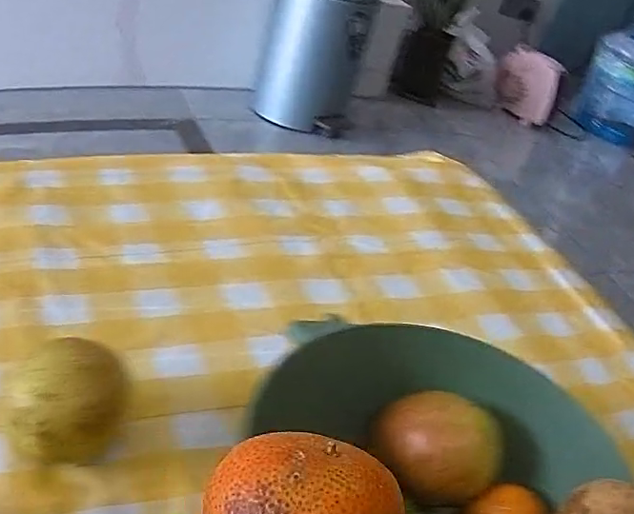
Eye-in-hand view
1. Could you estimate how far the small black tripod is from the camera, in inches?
can't see any small black tripod
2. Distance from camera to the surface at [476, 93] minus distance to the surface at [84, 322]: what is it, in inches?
approx. 70.1 inches
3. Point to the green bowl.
[585, 425]
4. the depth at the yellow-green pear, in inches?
approx. 12.0 inches
